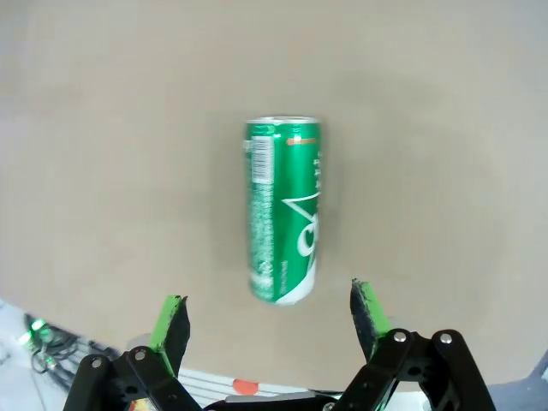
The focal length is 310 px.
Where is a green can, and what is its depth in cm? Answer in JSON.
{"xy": [282, 145], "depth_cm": 18.9}
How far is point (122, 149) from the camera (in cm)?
25.3
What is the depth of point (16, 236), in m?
0.31
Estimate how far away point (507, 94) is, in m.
0.19
